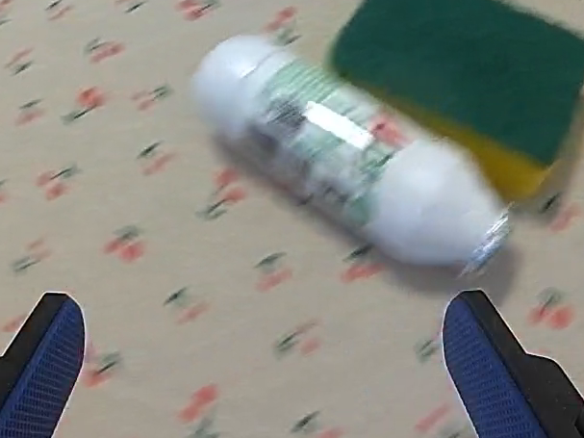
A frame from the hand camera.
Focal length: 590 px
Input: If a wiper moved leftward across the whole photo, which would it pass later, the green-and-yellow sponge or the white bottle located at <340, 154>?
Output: The white bottle
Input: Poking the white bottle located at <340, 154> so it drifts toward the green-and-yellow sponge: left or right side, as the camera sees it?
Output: Left
